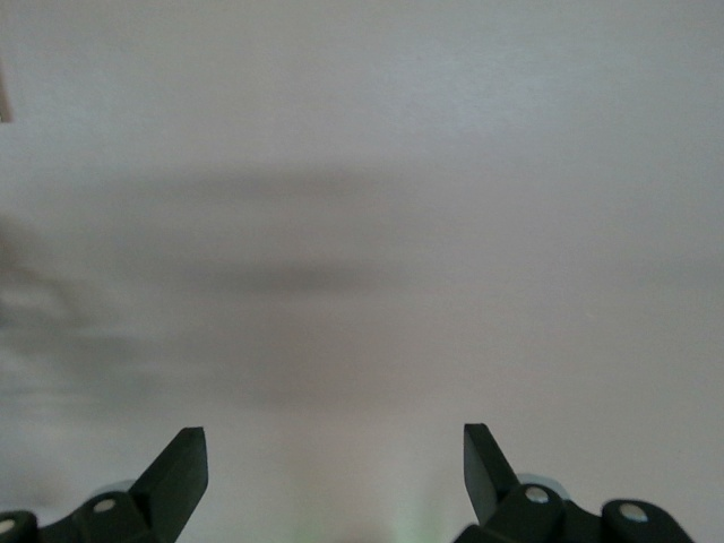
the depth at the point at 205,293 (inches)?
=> 20.1 in
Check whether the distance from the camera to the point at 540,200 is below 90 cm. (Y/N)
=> Y
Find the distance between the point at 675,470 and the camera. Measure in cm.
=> 55.5 cm
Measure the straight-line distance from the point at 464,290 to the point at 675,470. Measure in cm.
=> 37.4 cm
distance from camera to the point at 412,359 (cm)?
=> 52.4 cm
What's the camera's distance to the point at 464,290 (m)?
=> 0.493 m
